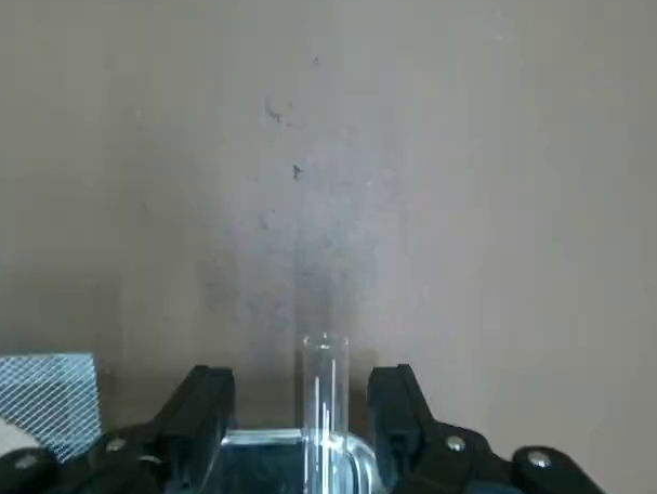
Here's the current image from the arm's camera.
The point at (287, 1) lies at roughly 9 inches from the camera.
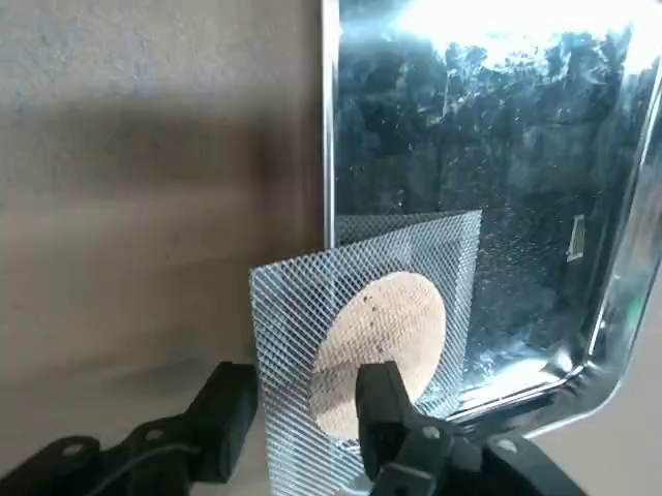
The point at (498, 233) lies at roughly 8 inches from the camera.
